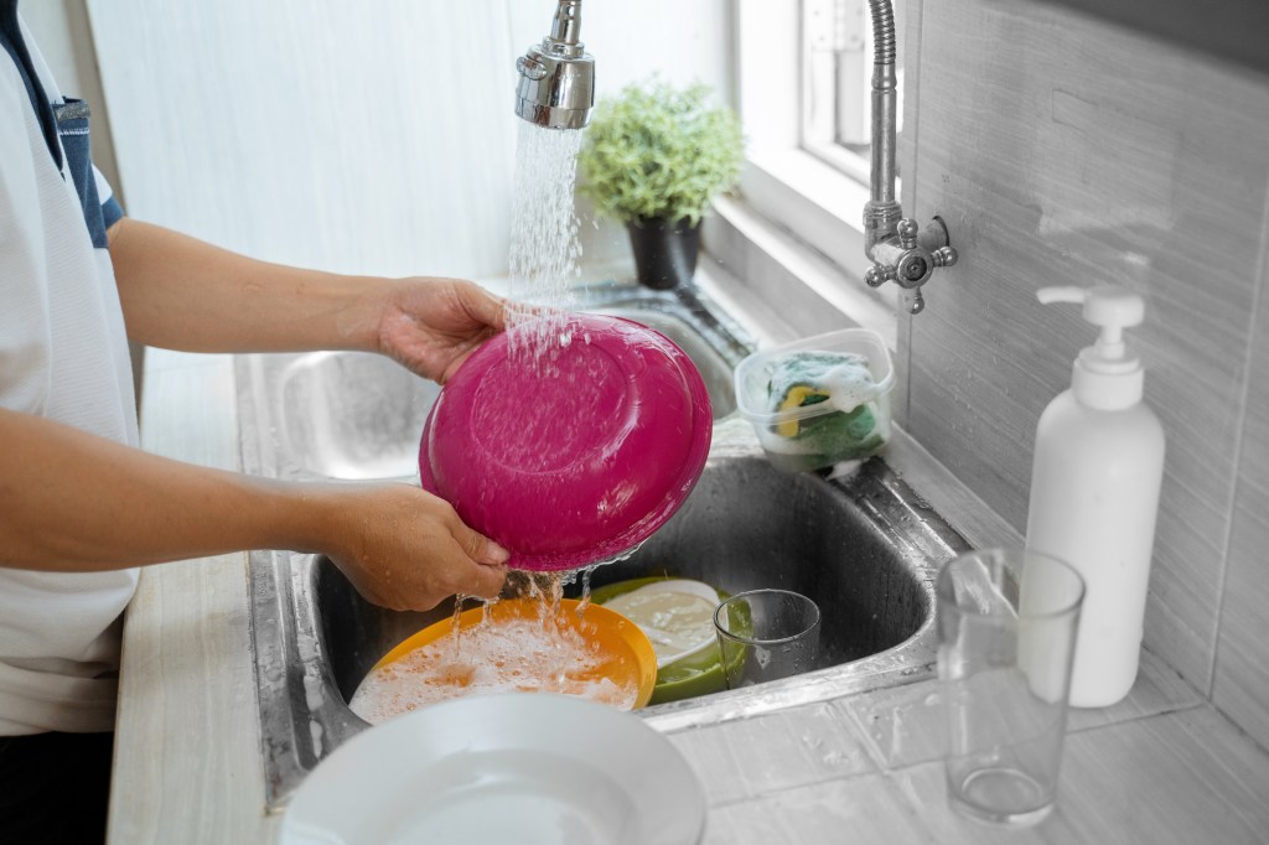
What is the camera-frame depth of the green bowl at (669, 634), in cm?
114.5
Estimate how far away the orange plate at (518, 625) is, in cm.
115.5
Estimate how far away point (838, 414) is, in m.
1.207
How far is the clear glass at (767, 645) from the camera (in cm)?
106.8
